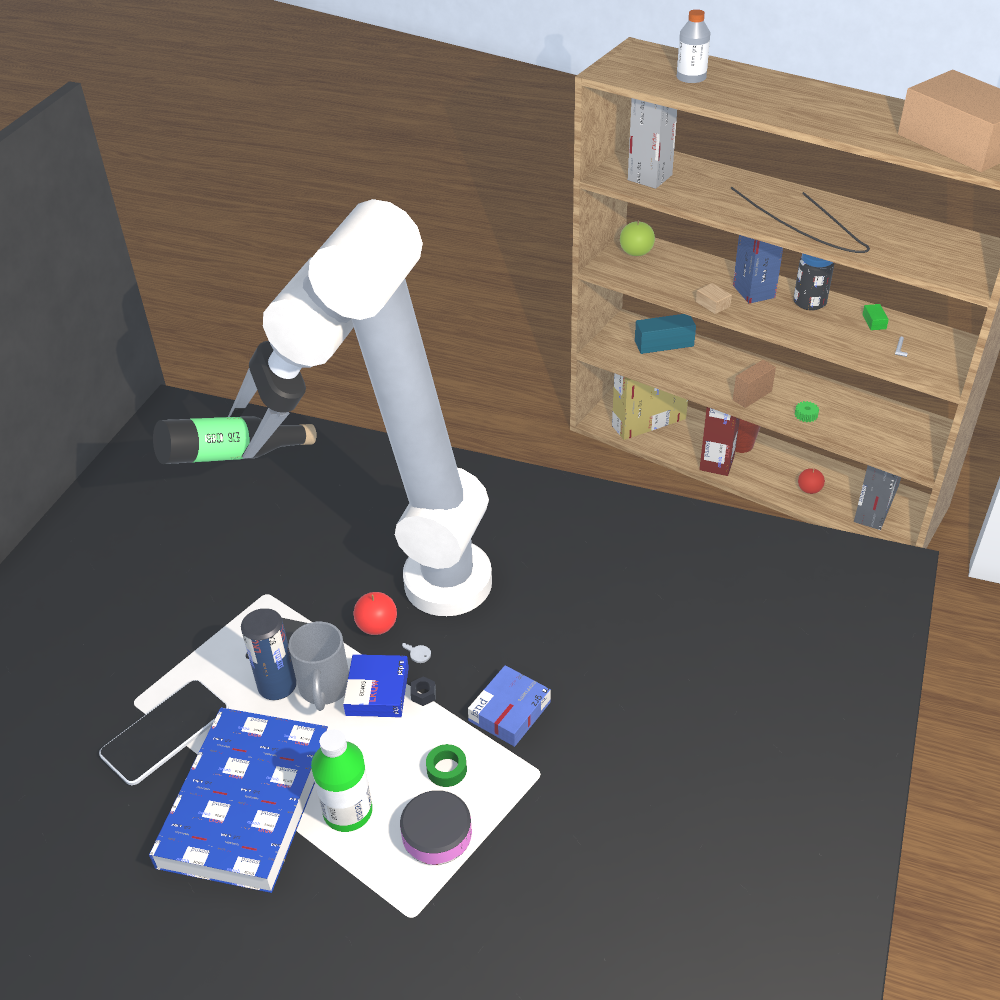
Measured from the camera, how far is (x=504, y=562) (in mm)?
1770

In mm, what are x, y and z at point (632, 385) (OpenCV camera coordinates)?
(316, -273, 2837)

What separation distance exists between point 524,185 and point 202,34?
73.02 inches

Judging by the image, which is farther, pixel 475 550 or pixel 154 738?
pixel 475 550

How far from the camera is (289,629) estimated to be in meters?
1.68

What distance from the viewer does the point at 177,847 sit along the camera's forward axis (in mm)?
1404

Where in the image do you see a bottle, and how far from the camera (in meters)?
[341,782], 1.379 meters

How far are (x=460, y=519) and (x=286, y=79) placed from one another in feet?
11.36

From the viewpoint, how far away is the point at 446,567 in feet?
5.35

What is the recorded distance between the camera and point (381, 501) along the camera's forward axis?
1.87m

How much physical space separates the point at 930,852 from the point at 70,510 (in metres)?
1.60

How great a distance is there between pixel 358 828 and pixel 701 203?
1530mm

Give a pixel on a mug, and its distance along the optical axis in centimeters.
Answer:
[322,674], 154.6 centimeters

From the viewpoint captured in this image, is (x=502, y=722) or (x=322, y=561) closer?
(x=502, y=722)

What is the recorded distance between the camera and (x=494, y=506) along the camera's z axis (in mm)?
1858

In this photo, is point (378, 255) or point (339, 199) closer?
point (378, 255)

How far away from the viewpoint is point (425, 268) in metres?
3.57

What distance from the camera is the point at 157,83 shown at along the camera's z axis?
456.2 centimetres

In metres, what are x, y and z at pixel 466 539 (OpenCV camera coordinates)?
(-0.045, 0.053, 1.609)
